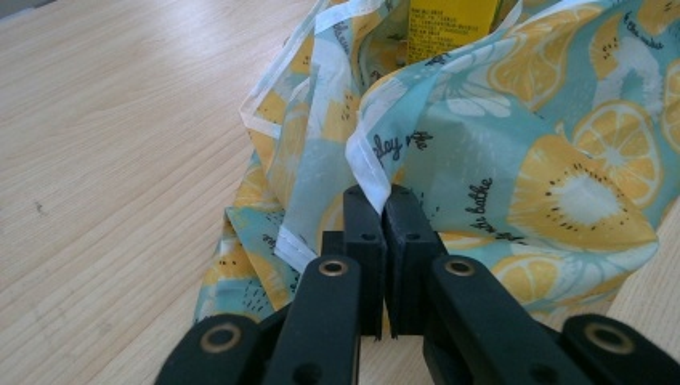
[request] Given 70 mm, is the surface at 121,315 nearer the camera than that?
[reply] No.
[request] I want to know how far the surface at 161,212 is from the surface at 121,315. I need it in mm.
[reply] 58 mm.
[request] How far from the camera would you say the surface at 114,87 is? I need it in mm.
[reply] 278 mm.
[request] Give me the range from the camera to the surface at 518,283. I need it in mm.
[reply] 97 mm.
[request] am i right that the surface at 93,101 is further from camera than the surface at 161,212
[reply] Yes.
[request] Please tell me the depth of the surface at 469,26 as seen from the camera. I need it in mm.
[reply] 165 mm.
